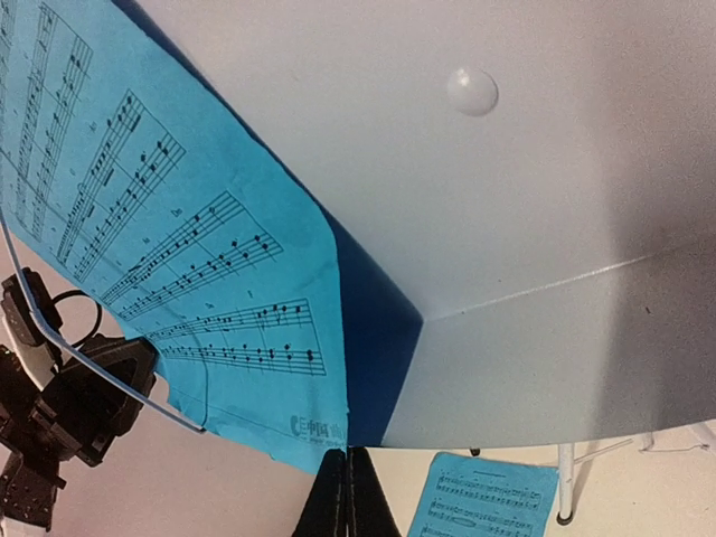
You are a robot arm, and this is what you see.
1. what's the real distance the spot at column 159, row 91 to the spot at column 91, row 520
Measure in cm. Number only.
69.1
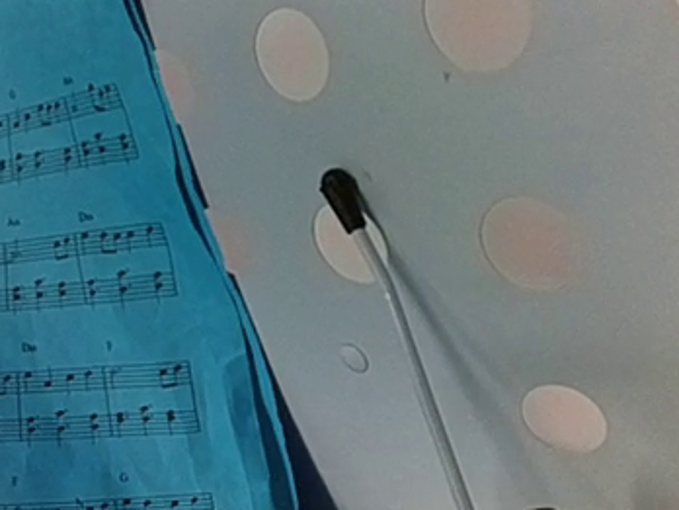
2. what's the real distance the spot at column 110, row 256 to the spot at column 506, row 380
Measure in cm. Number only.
12.3
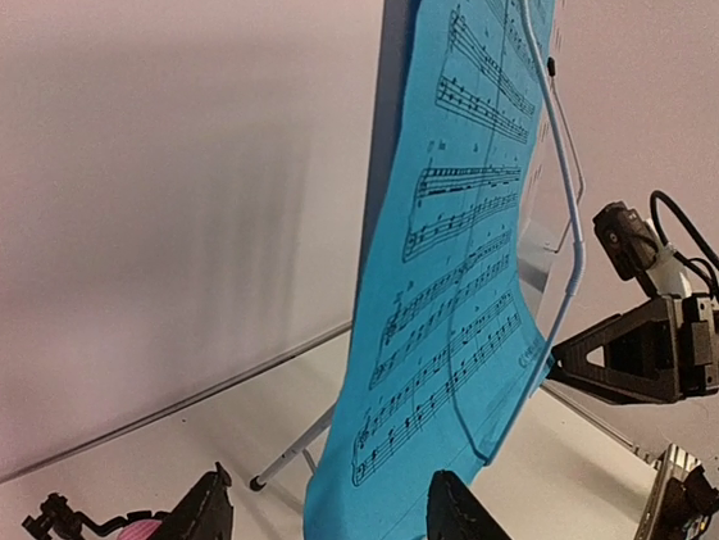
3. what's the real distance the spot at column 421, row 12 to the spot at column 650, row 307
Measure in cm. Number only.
24.2
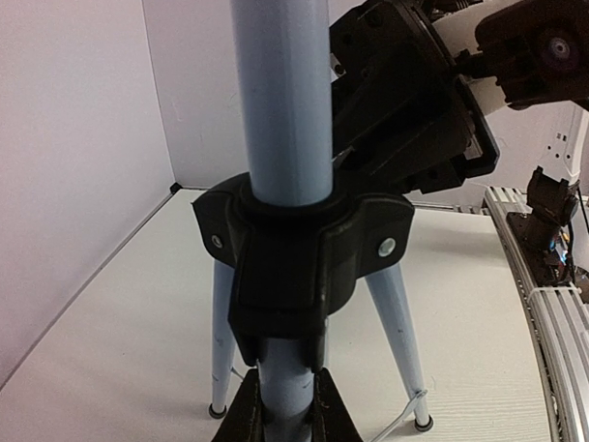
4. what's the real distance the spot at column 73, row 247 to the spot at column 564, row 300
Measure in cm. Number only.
81.2
